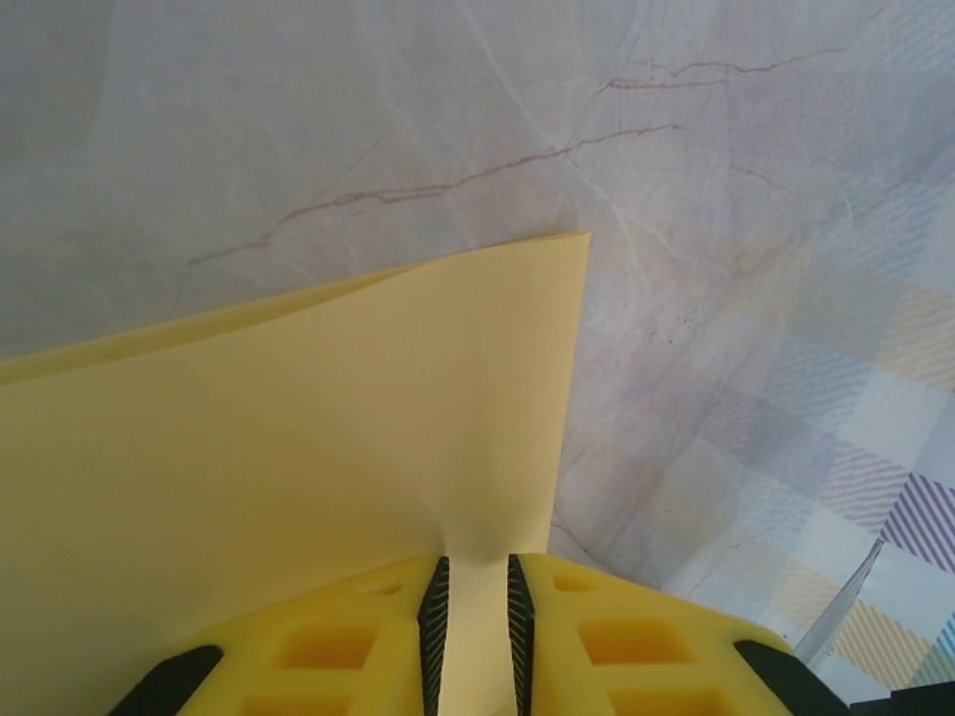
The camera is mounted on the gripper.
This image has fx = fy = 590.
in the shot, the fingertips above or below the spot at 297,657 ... above
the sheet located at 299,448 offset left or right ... left 0.8 in
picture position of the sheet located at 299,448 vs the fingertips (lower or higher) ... higher
